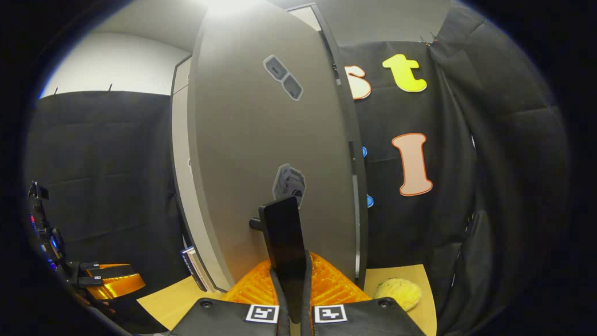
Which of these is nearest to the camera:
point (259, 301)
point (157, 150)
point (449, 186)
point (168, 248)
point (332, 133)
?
point (259, 301)

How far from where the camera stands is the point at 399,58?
0.680m

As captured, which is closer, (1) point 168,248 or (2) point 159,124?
(1) point 168,248

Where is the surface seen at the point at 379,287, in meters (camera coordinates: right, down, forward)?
(0.336, 0.547, 0.547)

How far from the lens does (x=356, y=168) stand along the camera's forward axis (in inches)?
10.99

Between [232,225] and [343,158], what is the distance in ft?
0.652

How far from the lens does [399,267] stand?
71.0 centimetres

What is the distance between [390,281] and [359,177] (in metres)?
0.595

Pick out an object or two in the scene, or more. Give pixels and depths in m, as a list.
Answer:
- yellow sponge (398, 294): 0.407 m

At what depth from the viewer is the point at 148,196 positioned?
3.164ft

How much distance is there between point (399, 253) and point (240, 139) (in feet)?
3.189

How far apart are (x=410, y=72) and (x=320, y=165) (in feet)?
2.895

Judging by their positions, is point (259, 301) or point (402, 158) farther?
point (402, 158)

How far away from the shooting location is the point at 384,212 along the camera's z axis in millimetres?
751

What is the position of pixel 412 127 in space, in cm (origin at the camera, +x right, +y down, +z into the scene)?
(51.0, -21.0, 69.2)

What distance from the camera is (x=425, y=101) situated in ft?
2.155

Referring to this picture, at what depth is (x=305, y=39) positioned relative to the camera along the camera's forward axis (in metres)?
0.226

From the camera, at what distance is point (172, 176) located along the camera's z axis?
112.6cm
